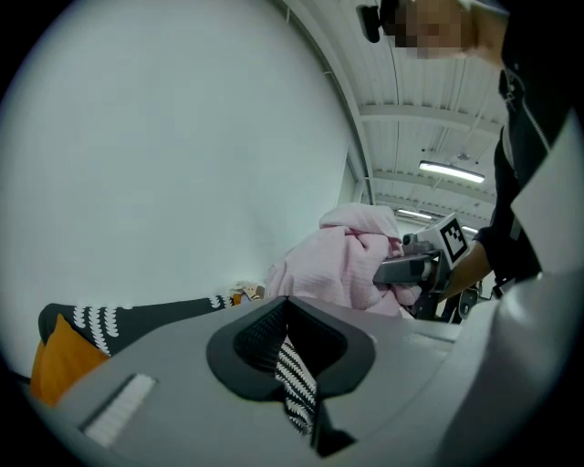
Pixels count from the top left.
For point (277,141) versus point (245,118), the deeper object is point (277,141).
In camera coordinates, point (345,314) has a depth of 75 millimeters.
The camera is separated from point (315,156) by 1067 millimeters.
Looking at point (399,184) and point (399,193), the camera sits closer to point (399,184).
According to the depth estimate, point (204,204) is 511 millimeters from the camera.
